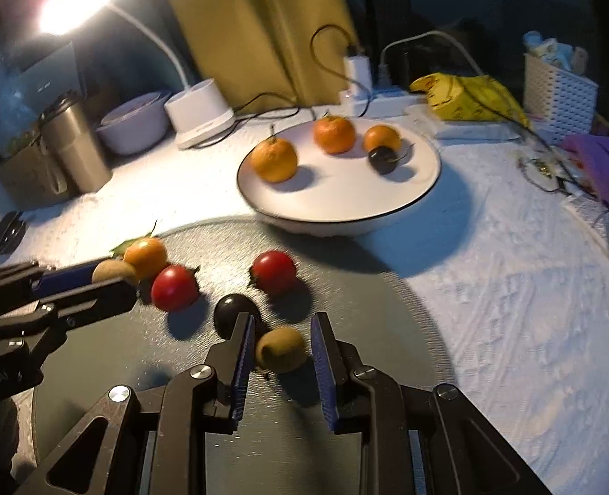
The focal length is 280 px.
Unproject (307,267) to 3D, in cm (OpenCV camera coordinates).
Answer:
(0.2, 1.3, 18.5)

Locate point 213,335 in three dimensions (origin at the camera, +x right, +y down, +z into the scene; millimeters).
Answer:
(-56, 55, 159)

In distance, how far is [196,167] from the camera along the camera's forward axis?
32.4 centimetres

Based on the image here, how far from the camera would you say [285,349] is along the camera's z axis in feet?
0.40

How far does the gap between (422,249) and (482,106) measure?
0.669 feet

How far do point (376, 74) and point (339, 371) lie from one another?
16.45 inches

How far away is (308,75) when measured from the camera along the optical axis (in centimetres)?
36.9

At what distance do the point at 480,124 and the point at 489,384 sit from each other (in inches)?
11.31

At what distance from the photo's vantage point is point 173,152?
37.7 centimetres

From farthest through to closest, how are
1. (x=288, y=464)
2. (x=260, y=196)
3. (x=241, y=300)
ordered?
(x=260, y=196) > (x=241, y=300) > (x=288, y=464)

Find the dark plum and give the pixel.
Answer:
(234, 311)

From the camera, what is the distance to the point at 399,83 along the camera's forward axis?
1.122ft

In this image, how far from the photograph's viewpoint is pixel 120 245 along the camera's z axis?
237 mm

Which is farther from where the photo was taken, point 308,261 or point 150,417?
point 308,261

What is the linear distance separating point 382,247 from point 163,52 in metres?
0.43

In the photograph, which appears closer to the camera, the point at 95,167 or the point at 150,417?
the point at 150,417

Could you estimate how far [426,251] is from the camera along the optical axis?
18.1cm

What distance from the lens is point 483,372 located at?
0.12 m
